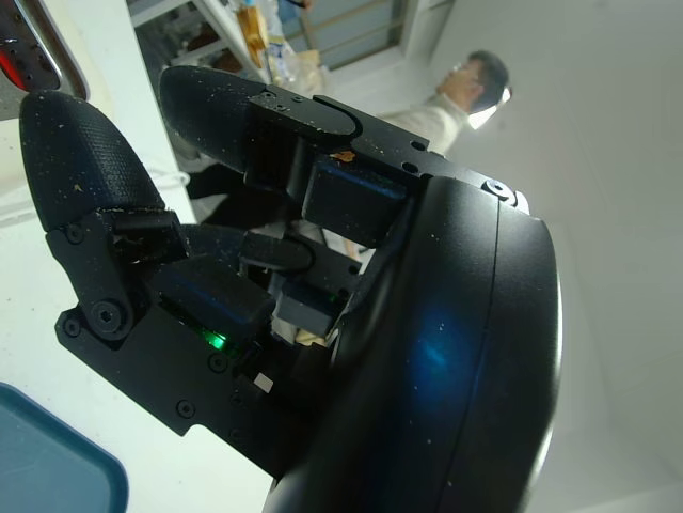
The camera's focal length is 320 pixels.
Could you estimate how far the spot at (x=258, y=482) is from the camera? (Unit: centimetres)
53.9 centimetres
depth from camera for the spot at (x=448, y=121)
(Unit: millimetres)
1266 millimetres
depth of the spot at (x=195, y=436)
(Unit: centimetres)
41.2 centimetres
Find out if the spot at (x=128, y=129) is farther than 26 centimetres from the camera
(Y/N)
Y
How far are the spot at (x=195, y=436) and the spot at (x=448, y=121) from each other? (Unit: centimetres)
130.6 centimetres
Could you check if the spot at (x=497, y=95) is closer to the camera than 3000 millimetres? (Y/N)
Y
